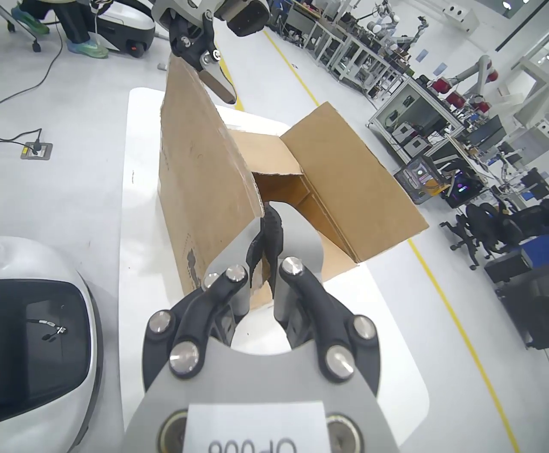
In terms of depth, which comes first from the camera: the point at [374, 225] or the point at [46, 170]?
the point at [374, 225]

If I'm looking through this camera, how far away is the point at [475, 250]?
2.44 metres

Compute the depth of the point at [485, 296] in camera coordinates.
2.09 metres

Is the point at [407, 95] nearer than 1.6 metres to the camera or not? Answer yes or no.
no

How far does the point at [410, 171] lie from the point of view of this shot?
2.51 metres

distance camera the point at [390, 103]
3.00 metres

